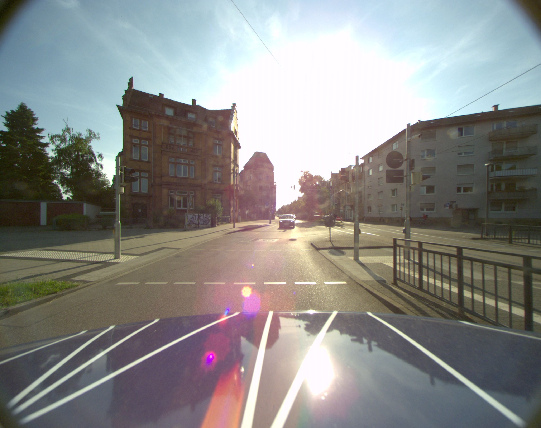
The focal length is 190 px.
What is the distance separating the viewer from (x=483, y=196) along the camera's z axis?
28183mm

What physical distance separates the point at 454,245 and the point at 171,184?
2462 centimetres

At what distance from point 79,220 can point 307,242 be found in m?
17.4

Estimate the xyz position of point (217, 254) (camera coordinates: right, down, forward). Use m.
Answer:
(-2.26, 1.60, 7.97)

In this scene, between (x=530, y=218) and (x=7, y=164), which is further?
(x=7, y=164)

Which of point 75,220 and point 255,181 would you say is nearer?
point 75,220

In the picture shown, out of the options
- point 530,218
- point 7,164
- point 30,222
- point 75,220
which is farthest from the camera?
point 7,164

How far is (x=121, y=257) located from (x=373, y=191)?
4560 centimetres

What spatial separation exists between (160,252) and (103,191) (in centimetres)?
4133

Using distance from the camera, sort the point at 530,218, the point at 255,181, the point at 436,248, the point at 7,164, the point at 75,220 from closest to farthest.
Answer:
the point at 436,248 → the point at 75,220 → the point at 530,218 → the point at 7,164 → the point at 255,181

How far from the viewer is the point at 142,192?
21802 millimetres

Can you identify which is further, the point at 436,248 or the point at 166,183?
the point at 166,183

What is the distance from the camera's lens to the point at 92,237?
12.5 meters

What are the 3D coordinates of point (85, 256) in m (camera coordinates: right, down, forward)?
(-7.02, 1.50, 7.16)

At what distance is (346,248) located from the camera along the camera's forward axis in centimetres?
913

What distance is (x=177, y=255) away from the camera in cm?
802

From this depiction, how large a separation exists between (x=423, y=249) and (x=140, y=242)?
14823 mm

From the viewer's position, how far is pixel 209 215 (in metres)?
19.0

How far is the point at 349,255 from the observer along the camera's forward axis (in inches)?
322

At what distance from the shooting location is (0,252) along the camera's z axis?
7.72 metres

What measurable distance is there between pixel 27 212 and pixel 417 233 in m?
35.4

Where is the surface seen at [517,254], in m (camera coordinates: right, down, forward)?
(11.04, 1.71, 8.51)

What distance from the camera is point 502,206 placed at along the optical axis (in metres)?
27.5
